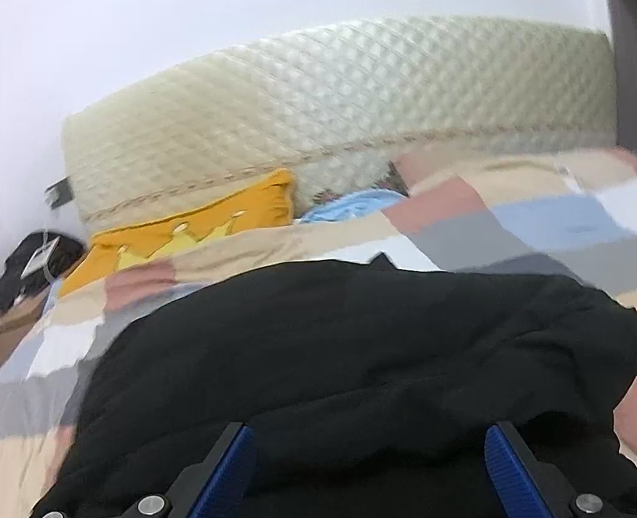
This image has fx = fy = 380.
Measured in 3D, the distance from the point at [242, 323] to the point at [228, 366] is 0.033 meters.
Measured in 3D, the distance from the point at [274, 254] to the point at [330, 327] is 0.518 meters.
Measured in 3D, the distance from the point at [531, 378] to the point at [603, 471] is 0.086 meters.
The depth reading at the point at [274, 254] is 0.718 meters.
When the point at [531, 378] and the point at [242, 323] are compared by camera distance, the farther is the point at [242, 323].
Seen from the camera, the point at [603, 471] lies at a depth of 0.149 meters.
